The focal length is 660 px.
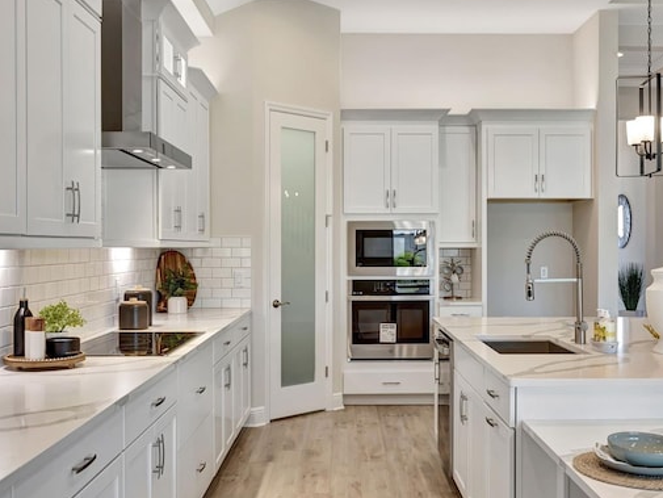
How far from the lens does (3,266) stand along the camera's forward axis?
2636 mm

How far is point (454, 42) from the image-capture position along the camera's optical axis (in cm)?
623

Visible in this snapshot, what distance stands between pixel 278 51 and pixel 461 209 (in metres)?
2.08

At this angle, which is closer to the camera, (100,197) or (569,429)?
(569,429)

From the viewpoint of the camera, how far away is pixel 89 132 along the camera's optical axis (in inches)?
101

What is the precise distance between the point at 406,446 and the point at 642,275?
217 inches

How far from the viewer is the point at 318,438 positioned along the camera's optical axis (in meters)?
4.75

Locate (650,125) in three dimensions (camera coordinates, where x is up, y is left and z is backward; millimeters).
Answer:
(820, -2119, -4347)

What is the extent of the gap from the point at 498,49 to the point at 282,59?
2219 mm

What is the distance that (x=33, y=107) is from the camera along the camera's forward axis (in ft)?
6.78

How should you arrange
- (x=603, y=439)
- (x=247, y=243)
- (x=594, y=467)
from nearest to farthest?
1. (x=594, y=467)
2. (x=603, y=439)
3. (x=247, y=243)

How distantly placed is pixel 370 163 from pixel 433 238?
842 mm

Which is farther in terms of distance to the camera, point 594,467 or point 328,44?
point 328,44

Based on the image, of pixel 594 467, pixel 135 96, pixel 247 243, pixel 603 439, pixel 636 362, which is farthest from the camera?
pixel 247 243

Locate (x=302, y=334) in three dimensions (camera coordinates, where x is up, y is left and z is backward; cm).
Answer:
(-69, 23, -535)

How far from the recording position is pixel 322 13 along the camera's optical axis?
5430 millimetres

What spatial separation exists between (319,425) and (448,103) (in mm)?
3190

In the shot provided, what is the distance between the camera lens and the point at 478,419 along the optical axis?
292 cm

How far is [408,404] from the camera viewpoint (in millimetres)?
5745

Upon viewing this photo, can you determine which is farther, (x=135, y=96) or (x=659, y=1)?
(x=659, y=1)

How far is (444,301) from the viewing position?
18.8ft

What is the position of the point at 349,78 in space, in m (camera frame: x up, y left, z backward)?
(1.59, -0.17, -6.21)

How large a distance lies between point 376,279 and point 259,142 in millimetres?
1513
